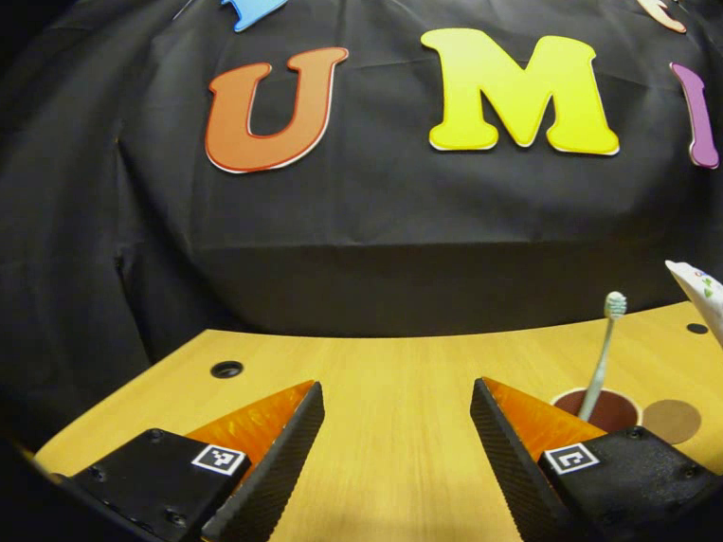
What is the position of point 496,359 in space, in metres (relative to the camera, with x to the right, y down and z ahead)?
(0.188, 0.147, 0.386)

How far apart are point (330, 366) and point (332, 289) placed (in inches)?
6.07

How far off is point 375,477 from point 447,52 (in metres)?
0.69

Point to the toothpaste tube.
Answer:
[720,309]

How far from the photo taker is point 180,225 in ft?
1.71

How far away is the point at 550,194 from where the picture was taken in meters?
0.41

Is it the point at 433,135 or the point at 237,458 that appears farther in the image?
the point at 433,135

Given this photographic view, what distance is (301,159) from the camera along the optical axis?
0.48 metres

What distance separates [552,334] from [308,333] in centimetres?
43.7

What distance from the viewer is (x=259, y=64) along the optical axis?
46.5 cm

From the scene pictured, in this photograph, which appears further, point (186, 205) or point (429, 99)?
point (186, 205)

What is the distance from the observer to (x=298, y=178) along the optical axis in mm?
483

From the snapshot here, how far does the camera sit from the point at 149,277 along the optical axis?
556 mm

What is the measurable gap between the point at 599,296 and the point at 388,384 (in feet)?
1.39

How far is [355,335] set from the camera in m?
0.53

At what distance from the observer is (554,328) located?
44.9 centimetres

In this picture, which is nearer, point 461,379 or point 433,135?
point 461,379

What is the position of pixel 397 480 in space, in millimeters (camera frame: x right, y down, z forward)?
(22, 203, 198)
